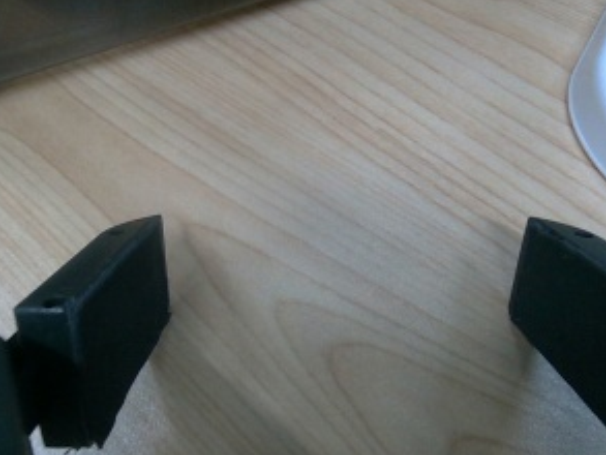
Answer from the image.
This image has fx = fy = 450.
Find the distance between the container located at [13, 38] and the camera.
12 cm
How far off is the container located at [13, 38] from the surface at [232, 63]?
6 cm
Along the viewing direction, how far away is the surface at [232, 63]?
14 cm
Please tell me the depth of the surface at [482, 147] as seen from the camera.
12 cm
Estimate the distance from the camera to the surface at [578, 404].
9 cm
